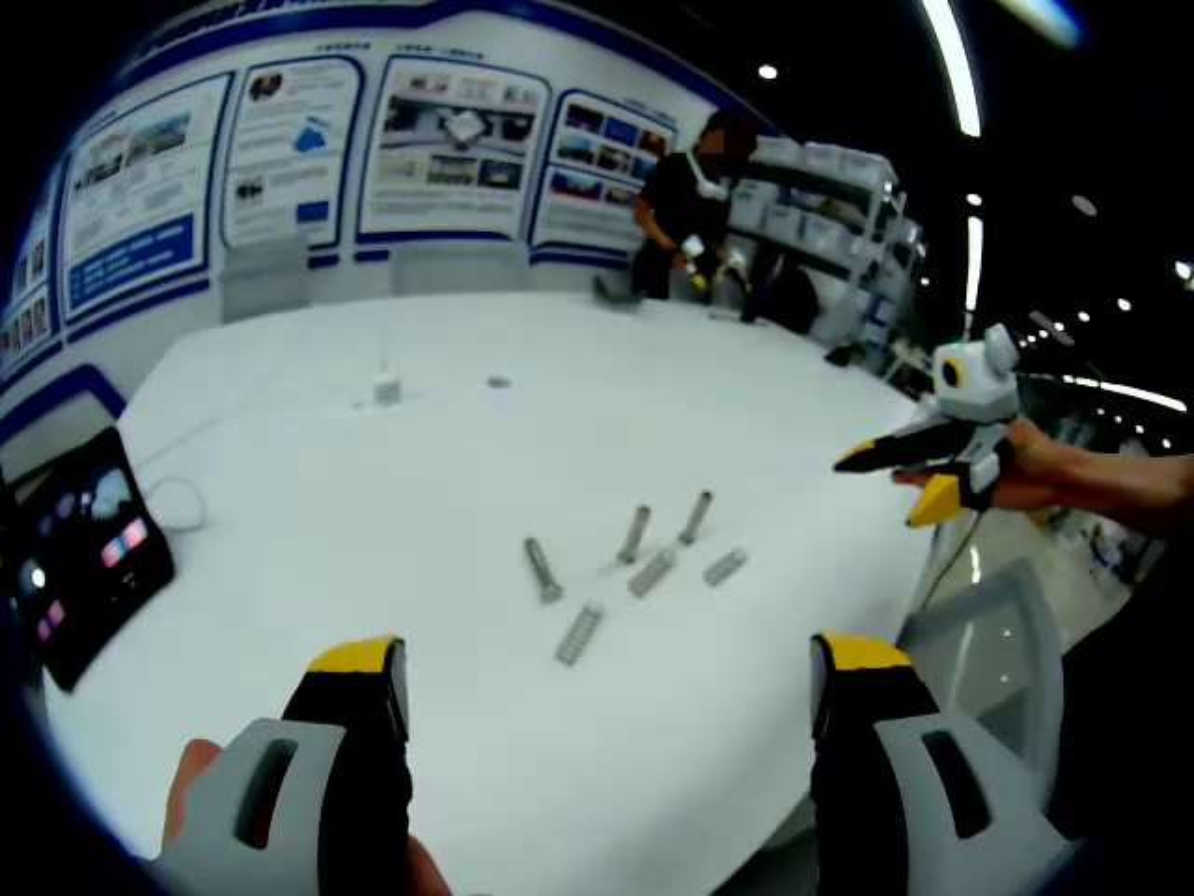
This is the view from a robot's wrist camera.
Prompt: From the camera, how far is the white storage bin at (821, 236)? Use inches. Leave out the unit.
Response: 76.6

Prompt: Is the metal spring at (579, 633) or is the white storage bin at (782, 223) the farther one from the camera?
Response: white storage bin

